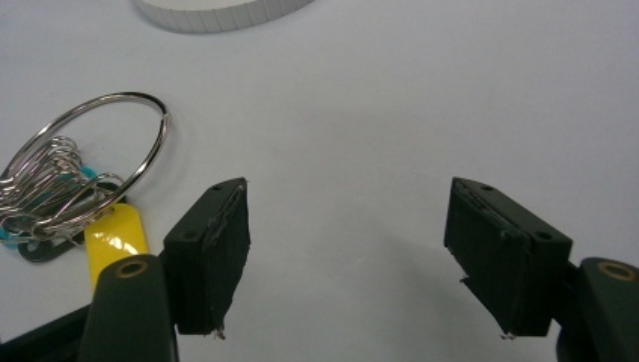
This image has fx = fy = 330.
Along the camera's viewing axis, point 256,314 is 5 in out.
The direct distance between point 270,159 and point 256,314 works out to 3 in.
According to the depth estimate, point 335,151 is 6 in from the camera.
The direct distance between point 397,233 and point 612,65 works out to 6 in.
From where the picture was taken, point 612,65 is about 6 in away.
